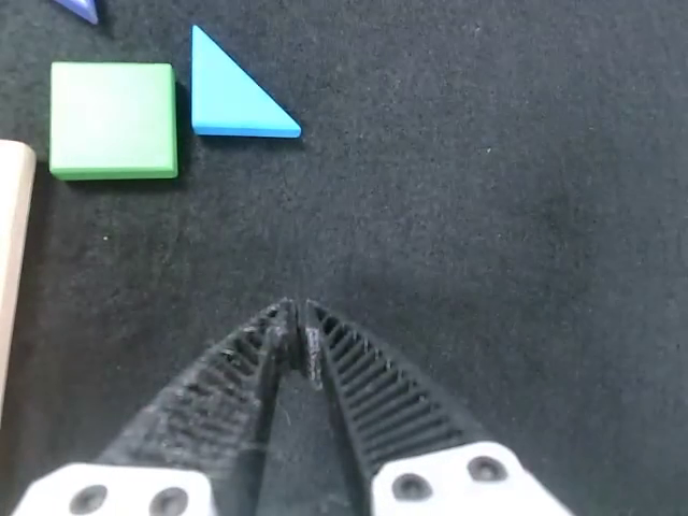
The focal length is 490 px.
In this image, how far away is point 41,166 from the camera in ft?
0.505

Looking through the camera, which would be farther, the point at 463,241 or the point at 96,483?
the point at 463,241

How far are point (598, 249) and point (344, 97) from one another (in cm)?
10.9

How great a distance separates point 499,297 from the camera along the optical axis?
0.172 m

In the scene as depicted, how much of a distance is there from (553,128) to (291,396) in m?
0.138

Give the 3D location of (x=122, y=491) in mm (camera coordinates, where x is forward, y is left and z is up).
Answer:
(71, 31, -35)

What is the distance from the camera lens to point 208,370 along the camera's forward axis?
0.100 metres

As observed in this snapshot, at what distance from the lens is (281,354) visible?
11.6cm

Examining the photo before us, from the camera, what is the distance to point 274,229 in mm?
163

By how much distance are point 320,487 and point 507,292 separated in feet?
0.296

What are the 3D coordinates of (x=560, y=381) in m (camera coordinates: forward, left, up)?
(0.170, -0.077, -0.045)

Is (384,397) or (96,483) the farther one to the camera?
(384,397)

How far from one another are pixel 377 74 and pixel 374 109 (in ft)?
0.045

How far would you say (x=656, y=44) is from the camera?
0.667 feet

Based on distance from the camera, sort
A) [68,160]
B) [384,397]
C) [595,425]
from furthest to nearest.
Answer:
[595,425]
[68,160]
[384,397]

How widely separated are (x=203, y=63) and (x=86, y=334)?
9.2cm

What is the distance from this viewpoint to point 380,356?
0.106 m

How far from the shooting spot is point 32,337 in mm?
145

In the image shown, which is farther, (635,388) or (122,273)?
(635,388)

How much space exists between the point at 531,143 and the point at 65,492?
0.582ft

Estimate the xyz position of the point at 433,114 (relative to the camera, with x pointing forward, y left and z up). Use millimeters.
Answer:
(180, -35, 50)

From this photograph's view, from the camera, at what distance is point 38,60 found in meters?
0.159

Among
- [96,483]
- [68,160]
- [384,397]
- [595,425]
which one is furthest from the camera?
[595,425]
